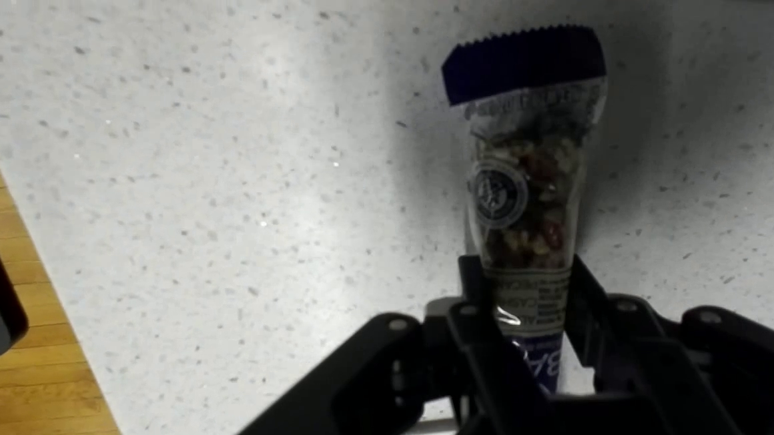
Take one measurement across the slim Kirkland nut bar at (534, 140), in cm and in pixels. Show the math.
True span ~ 8.2 cm
Edge pixels: (517, 32), (564, 316)
Apparent span = sqrt((564 - 517)**2 + (316 - 32)**2) = 288 px
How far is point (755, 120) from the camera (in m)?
0.166
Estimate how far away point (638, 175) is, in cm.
17.3
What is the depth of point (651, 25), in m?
0.152
